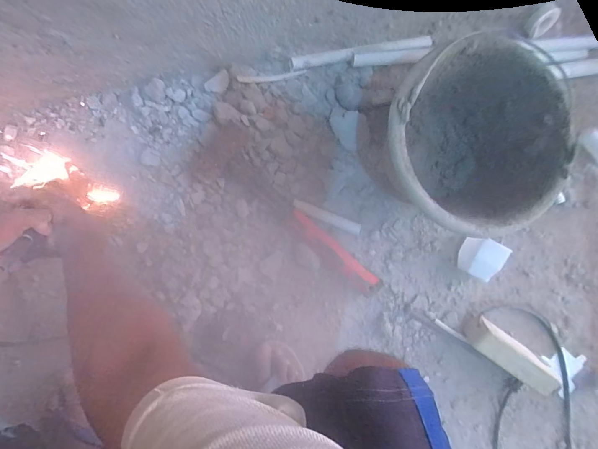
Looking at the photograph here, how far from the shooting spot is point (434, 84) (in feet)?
1.61

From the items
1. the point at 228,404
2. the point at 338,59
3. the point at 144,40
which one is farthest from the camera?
the point at 338,59

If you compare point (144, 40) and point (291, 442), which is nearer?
point (291, 442)

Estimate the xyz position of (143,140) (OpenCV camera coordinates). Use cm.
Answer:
(-26.8, -14.5, 57.4)

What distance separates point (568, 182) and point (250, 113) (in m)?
0.58

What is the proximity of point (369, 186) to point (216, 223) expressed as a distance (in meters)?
0.27

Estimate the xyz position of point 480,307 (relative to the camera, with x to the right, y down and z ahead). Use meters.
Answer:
(0.329, 0.150, 0.604)

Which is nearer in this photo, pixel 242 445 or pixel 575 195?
pixel 242 445

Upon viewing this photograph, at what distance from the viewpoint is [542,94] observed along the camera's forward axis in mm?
461

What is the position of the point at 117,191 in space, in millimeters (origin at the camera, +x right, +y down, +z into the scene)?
(-315, -58, 581)

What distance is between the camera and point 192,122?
567 millimetres

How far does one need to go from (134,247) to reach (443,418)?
0.63 metres

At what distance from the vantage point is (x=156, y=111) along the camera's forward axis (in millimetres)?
556

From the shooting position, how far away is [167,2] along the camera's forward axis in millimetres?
375

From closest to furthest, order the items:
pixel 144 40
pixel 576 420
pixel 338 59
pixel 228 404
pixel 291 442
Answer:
pixel 291 442 → pixel 228 404 → pixel 144 40 → pixel 338 59 → pixel 576 420

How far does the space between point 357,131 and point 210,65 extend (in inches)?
10.51

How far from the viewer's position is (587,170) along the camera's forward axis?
61.7cm

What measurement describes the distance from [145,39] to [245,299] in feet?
1.35

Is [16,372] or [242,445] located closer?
[242,445]

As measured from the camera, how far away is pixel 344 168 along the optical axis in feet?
1.91

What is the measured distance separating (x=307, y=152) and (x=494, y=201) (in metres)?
0.30

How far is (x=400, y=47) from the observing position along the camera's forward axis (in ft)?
1.80

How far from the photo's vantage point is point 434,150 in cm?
58.6
